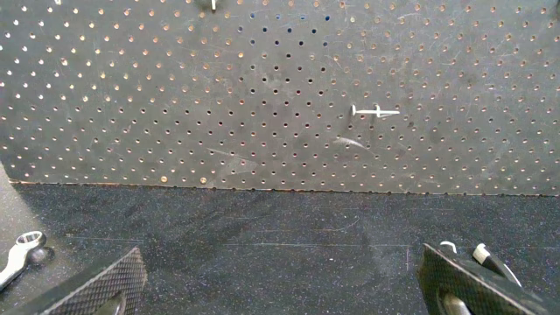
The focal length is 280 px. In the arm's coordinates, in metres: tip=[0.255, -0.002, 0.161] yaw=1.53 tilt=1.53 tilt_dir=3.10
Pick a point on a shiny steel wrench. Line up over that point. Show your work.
Shiny steel wrench: at (31, 240)
Where the gripper would land: below the picture
Offset right in the picture ≈ -0.257 m
Offset up in the picture ≈ 0.133 m
Picture right, in the arm's axes = (cos(yaw), sin(yaw)) = (cos(1.53), sin(1.53)) = (0.041, 0.999)
Picture up, in the arm's axes = (-sin(yaw), cos(yaw)) = (-0.999, 0.041)
Move = offset right × picture right + offset up × picture up = -0.257 × (0.041, 0.999) + 0.133 × (-0.999, 0.041) = (-0.143, -0.251) m
Goal = tip + move = (0.255, -0.002) + (-0.143, -0.251) = (0.112, -0.253) m
Distance to move = √((-0.143)² + (-0.251)²) = 0.289 m
Lined up already (within 0.02 m)? 0.289 ≥ 0.02, so no
